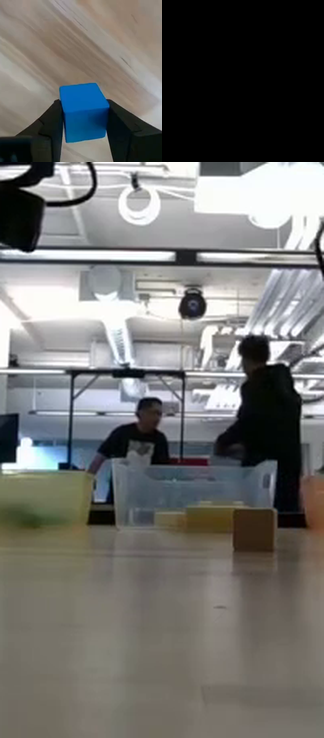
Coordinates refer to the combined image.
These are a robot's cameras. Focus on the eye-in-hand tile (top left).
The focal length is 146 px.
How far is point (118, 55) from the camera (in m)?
0.12
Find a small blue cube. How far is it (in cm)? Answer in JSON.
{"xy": [84, 108], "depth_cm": 8.8}
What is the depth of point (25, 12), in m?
0.11
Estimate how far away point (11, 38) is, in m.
0.12
